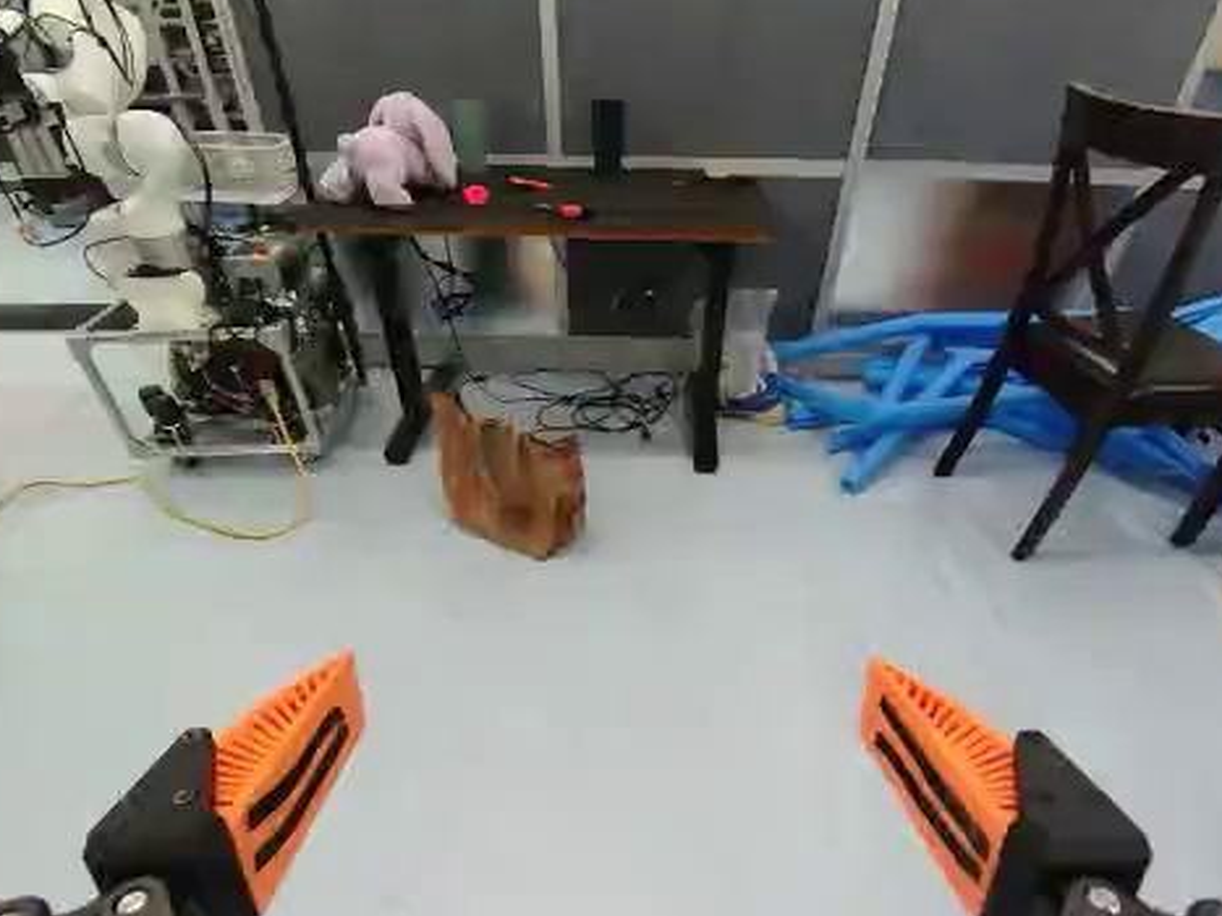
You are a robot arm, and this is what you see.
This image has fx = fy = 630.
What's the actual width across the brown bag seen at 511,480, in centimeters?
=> 37 cm
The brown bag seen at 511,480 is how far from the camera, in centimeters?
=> The camera is 139 cm from the brown bag seen at 511,480.
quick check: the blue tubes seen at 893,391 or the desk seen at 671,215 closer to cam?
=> That's the desk.
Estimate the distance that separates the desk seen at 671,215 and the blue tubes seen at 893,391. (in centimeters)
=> That's roughly 83 cm.
